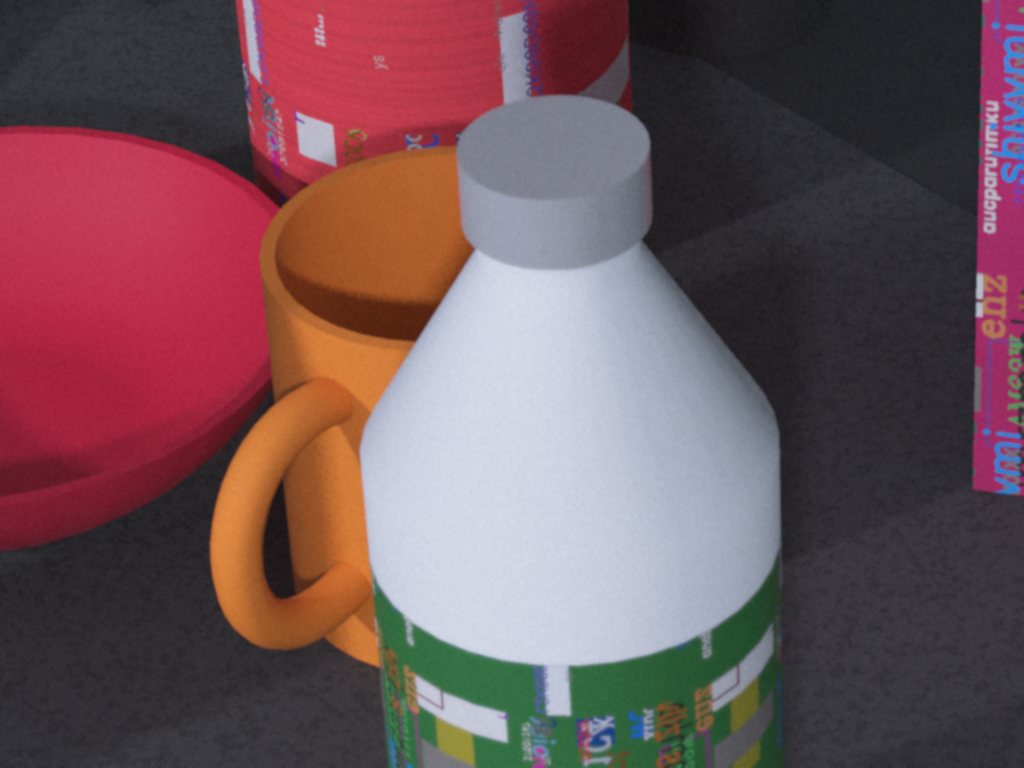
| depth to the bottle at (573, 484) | 24.5 inches |
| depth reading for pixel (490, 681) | 25.3 inches |
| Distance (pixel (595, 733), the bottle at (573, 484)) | 1.8 inches |
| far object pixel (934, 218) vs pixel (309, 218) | pixel (934, 218) |
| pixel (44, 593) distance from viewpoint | 33.0 inches |
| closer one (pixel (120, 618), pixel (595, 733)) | pixel (595, 733) |
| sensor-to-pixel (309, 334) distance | 30.4 inches |
